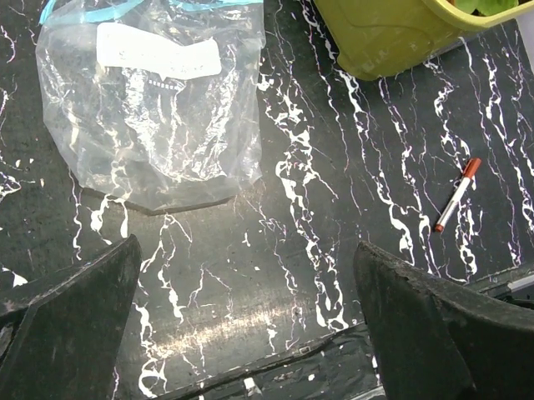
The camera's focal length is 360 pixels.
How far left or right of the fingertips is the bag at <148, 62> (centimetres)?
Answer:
Just about 9.6 cm to the left.
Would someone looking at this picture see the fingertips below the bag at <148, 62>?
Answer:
Yes.
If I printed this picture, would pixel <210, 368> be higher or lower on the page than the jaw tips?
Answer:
Pixel <210, 368> is lower in the picture.
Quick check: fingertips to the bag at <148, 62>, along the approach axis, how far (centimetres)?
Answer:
Looks like 24.1 cm.
